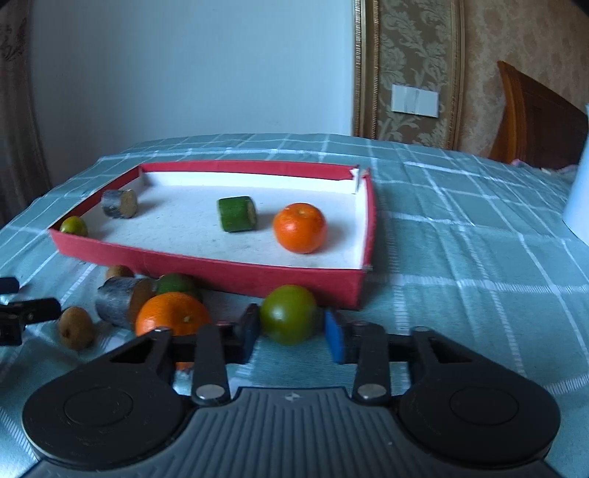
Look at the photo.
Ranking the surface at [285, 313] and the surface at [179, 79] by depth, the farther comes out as the surface at [179, 79].
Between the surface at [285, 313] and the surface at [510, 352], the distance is 0.16 metres.
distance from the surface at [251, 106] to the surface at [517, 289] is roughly 0.85 metres
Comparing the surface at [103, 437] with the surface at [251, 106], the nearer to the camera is the surface at [103, 437].
